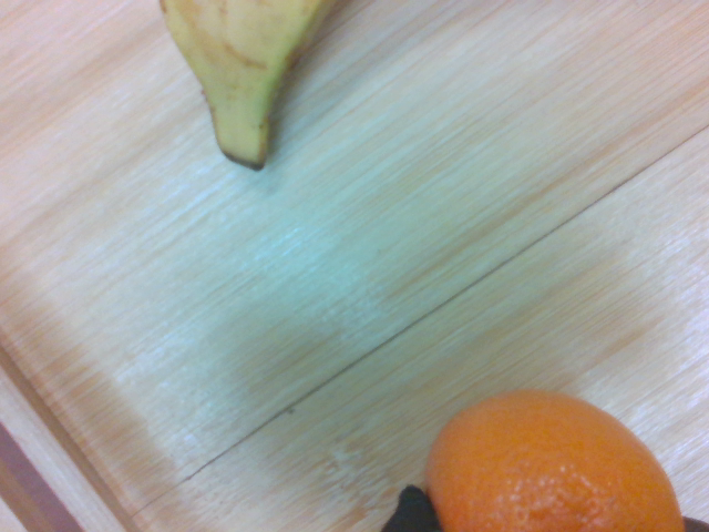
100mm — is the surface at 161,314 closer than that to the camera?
no
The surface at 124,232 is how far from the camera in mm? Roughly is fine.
168mm
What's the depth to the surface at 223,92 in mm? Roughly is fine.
150mm
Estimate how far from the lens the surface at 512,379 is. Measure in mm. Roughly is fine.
171mm
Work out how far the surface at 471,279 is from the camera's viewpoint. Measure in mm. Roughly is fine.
170mm
